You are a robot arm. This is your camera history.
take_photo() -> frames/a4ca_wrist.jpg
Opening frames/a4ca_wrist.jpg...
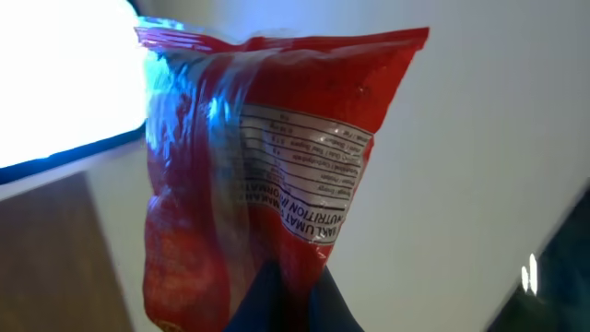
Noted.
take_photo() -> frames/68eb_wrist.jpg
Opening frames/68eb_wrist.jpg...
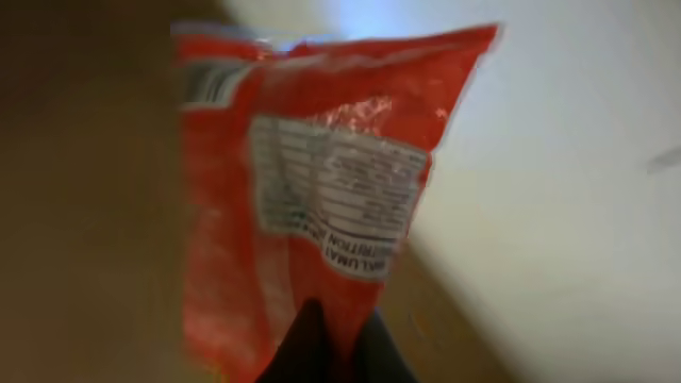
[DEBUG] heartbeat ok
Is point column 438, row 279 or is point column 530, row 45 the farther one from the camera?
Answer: It would be point column 438, row 279.
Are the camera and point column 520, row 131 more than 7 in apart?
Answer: yep
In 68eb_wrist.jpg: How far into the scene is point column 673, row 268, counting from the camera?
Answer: Looks like 14.7 in.
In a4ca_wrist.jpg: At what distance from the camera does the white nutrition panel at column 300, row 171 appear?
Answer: The white nutrition panel at column 300, row 171 sits about 3.0 in away.
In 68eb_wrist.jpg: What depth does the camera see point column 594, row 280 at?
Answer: Maybe 16.9 in.
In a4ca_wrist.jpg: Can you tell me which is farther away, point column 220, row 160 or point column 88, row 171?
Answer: Point column 88, row 171 is farther.
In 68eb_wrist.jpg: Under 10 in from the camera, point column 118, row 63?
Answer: nope
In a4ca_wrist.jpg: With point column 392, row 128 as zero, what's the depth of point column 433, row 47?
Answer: -1.1 in, approximately.
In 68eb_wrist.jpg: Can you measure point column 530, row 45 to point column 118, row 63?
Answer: About 17.8 in, straight-line.
